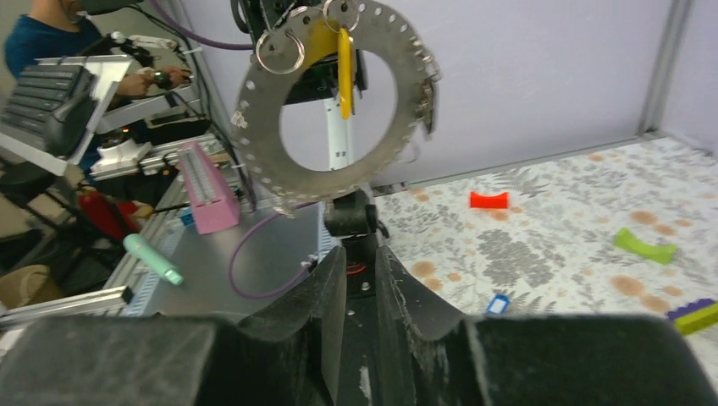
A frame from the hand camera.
> the depth at the blue-tagged key at pixel <497, 302>?
roughly 54.5 cm
> I want the one farther from the camera, pixel <470, 178> or pixel <227, 279>.
pixel <470, 178>
> distance camera pixel <378, 241>
roughly 67.2 cm
> how far away is pixel <289, 135> from the camera in this shot
roughly 87.0 cm
> Roughly how far is the blue-tagged key at pixel <497, 302> from pixel <692, 161> in the actual scene?
roughly 57.7 cm
